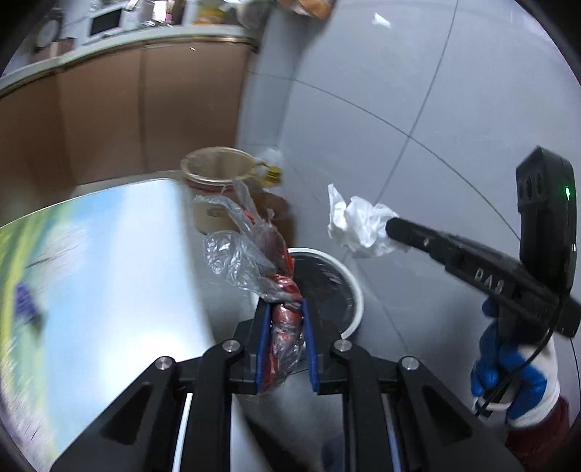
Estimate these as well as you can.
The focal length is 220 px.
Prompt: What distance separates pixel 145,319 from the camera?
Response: It's 0.166 m away.

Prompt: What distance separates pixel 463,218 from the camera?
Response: It's 0.246 m away.

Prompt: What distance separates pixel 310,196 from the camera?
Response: It's 0.667 m away.

